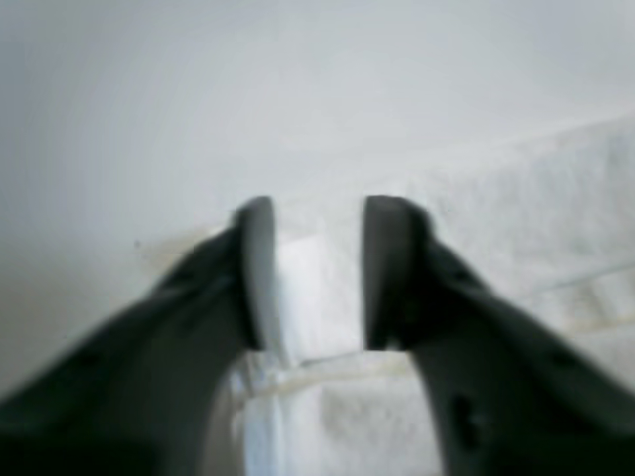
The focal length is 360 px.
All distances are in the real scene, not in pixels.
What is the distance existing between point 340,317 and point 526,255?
97 mm

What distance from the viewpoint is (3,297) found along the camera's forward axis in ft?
0.71

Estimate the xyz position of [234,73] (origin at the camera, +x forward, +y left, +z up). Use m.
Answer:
(0.213, 0.049, 0.097)

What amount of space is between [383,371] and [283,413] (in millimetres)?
54

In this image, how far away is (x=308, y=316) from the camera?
0.602 feet

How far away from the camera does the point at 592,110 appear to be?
0.18m

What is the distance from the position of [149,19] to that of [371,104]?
0.501ft

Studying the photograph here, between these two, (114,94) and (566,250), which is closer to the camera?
(566,250)

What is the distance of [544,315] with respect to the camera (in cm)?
16.8

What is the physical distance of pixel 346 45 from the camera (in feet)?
0.68

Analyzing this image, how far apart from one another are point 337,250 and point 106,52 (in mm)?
195

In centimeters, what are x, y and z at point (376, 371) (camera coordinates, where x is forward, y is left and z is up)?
(17.5, -2.9, -6.5)

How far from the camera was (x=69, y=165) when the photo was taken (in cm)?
22.2

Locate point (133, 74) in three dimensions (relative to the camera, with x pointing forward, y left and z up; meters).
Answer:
(0.225, 0.113, 0.101)

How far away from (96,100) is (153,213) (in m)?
0.09

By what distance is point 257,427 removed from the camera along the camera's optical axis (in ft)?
0.59

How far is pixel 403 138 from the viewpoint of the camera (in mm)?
192

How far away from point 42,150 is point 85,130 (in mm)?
32

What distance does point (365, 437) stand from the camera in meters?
0.17
